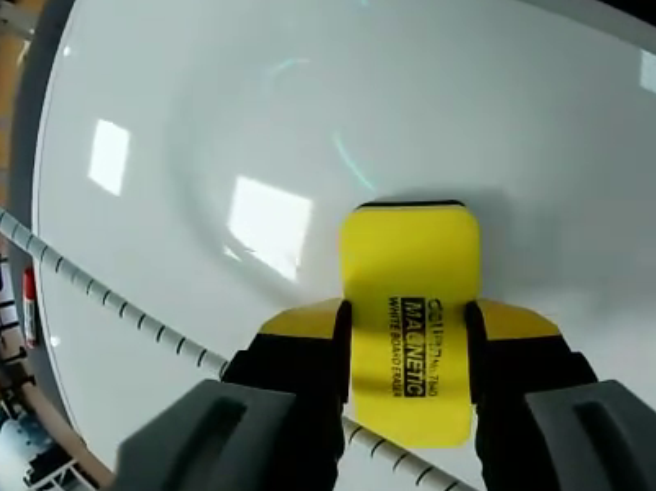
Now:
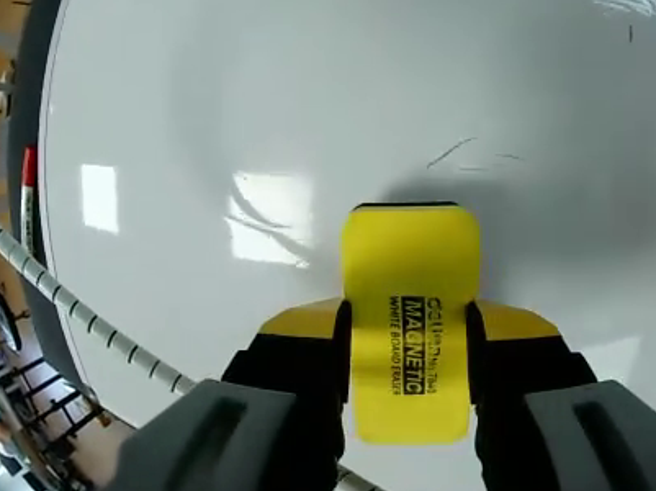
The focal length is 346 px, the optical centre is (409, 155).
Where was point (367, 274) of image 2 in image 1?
moved
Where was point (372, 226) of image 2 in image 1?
moved
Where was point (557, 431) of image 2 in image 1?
on the gripper
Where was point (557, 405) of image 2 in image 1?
on the gripper
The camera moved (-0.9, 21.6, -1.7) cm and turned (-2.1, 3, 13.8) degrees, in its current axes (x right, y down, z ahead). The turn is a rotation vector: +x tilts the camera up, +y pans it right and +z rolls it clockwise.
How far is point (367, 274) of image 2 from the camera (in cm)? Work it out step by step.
Same point in image 1: it moved, so can't triangulate
Depth by eye ≈ 10.9 cm
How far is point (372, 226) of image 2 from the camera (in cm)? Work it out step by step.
Same point in image 1: it moved, so can't triangulate
Depth by eye ≈ 11.2 cm
